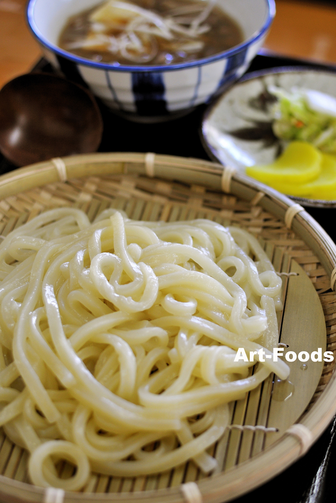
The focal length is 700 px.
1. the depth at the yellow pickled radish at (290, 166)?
40.7 cm
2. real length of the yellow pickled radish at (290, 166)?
4.3 cm
